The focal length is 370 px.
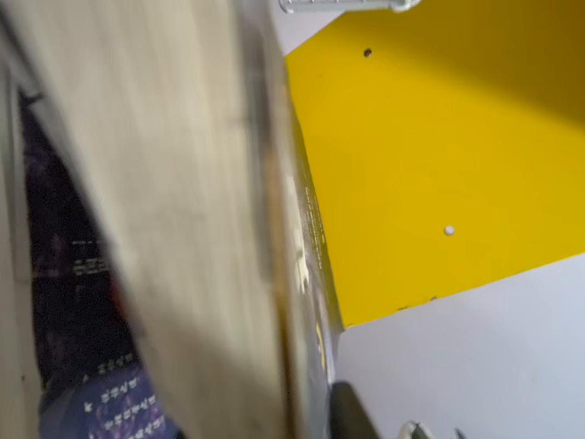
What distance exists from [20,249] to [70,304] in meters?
0.021

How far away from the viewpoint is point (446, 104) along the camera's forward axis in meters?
0.242

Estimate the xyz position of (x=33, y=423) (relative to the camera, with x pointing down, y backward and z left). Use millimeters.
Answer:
(52, -99, 71)

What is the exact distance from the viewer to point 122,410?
0.399 feet

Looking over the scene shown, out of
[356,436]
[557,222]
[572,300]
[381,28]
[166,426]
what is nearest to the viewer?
[356,436]

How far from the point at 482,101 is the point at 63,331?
0.244 meters

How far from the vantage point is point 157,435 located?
0.435ft

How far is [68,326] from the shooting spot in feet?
0.363

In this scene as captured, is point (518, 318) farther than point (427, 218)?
Yes

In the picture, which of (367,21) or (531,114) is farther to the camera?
(367,21)

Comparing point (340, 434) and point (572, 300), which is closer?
point (340, 434)

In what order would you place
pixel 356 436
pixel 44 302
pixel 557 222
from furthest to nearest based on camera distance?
pixel 557 222 > pixel 44 302 > pixel 356 436

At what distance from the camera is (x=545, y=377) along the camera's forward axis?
19.65 inches

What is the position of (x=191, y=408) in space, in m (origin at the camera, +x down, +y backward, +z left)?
(0.032, -0.067, 0.018)

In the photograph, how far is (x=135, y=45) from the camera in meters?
0.054

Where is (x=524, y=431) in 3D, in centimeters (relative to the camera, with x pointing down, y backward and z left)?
(25.0, -50.8, -29.3)

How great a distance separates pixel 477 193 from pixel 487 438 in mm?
429

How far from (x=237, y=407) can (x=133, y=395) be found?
8.0cm

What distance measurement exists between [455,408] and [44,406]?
0.556m

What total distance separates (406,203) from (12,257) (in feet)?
0.718

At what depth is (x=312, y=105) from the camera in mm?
281

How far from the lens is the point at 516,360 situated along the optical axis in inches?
20.11

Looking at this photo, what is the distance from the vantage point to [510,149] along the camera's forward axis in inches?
8.95
